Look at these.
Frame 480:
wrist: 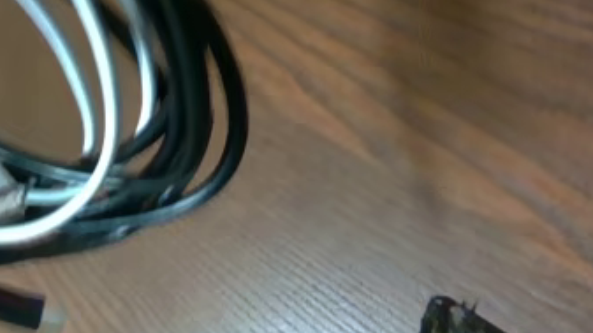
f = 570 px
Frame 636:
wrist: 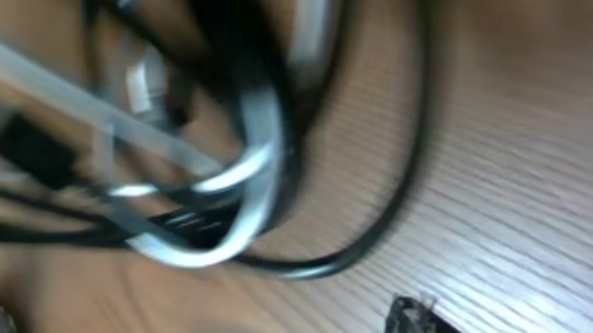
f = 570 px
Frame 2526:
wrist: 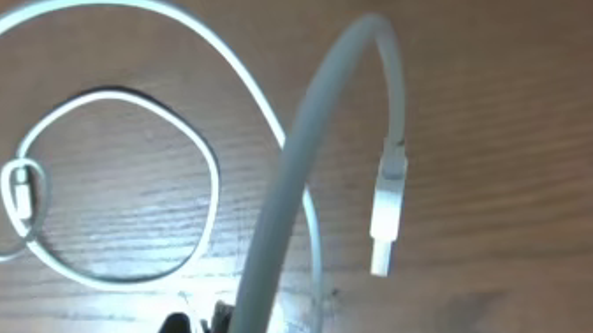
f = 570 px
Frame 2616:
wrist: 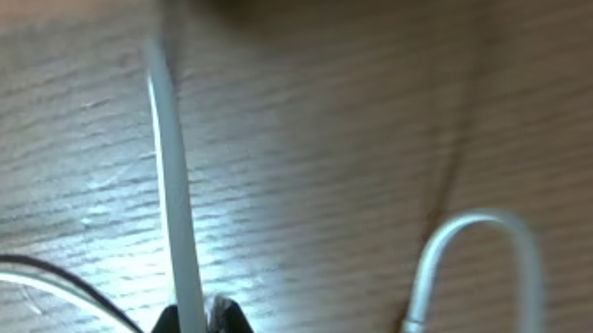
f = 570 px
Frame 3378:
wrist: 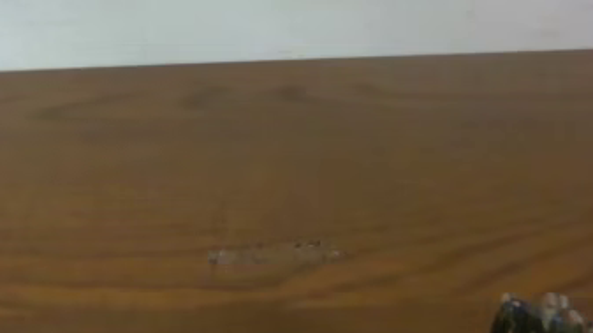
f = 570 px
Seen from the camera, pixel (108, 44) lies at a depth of 572 millimetres.
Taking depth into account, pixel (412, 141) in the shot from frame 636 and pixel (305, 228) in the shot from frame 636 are 67 millimetres apart.
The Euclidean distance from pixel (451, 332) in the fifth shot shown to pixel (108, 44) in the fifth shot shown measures 430 millimetres.
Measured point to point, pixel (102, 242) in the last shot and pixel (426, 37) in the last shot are 419 millimetres apart.
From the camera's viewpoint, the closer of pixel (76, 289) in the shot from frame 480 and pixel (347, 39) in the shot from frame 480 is pixel (347, 39) in the shot from frame 480.
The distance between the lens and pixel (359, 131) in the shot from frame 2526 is 277 millimetres.
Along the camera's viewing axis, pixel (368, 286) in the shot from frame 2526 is 295 millimetres out.
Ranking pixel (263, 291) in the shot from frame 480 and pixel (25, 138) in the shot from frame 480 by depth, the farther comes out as pixel (25, 138) in the shot from frame 480.
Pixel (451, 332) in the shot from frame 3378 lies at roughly 323 millimetres from the camera.
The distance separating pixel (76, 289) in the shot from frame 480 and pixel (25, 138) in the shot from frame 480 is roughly 122 millimetres.
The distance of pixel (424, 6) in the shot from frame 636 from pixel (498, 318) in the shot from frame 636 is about 117 millimetres.
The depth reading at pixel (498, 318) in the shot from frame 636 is 218 millimetres.
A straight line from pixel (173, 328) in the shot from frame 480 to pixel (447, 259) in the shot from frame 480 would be 145 millimetres long.
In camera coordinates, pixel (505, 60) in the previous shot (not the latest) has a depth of 158 millimetres.
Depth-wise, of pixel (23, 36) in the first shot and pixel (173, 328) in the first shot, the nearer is pixel (173, 328) in the first shot.
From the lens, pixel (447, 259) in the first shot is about 245 millimetres away.
